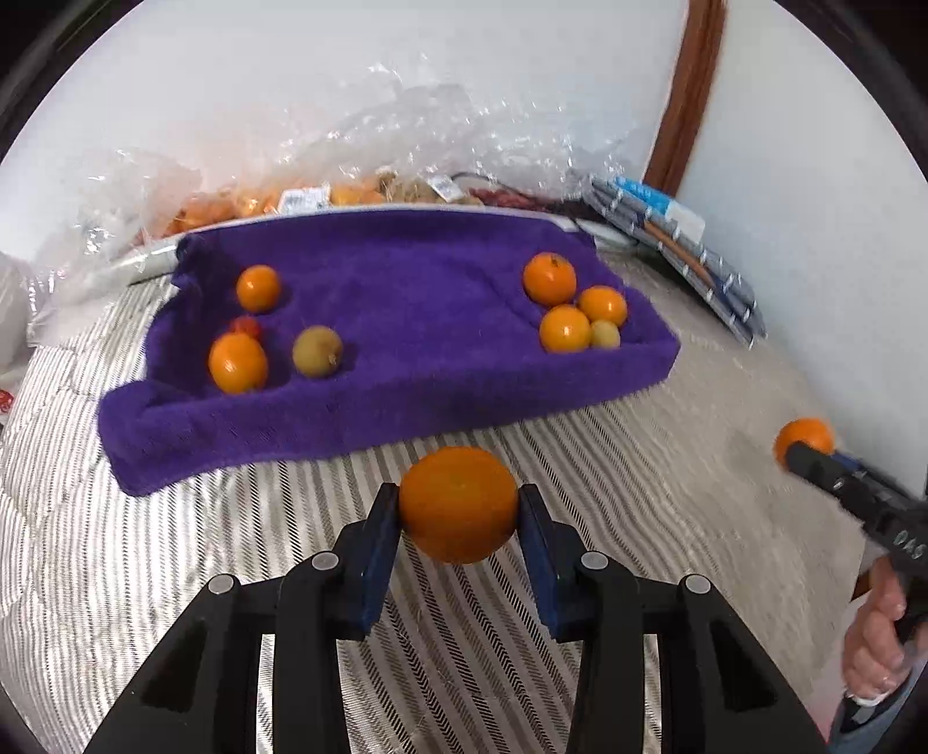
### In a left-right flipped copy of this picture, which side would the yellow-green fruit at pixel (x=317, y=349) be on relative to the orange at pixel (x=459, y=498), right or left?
right

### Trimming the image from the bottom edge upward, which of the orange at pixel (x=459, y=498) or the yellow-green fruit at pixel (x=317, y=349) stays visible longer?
the yellow-green fruit

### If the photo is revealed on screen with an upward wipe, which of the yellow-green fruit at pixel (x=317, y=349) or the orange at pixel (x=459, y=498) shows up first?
the orange

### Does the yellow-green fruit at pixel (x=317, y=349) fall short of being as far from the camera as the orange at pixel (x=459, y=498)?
no

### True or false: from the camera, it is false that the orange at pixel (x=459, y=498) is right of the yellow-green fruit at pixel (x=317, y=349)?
false

